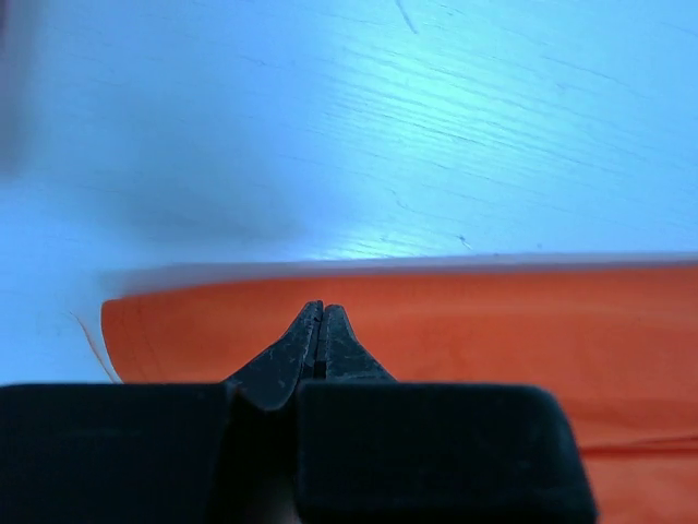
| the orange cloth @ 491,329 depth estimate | 8 in. |
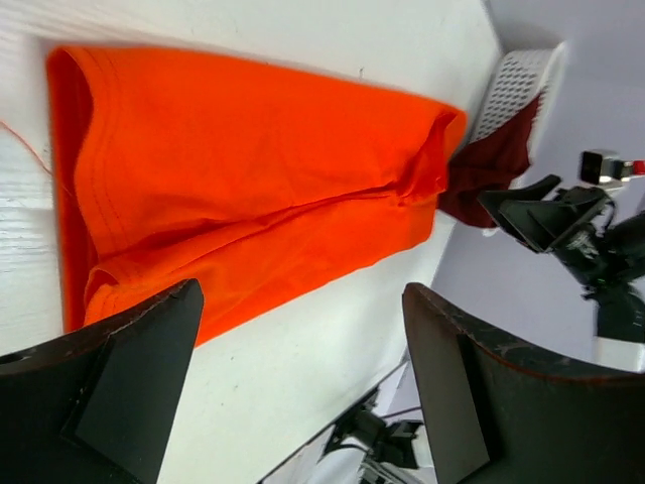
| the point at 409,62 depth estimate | 17 in. |
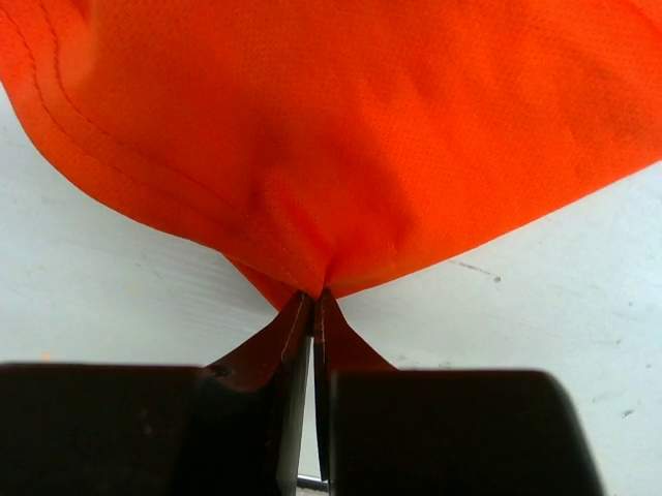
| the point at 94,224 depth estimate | 5 in. |
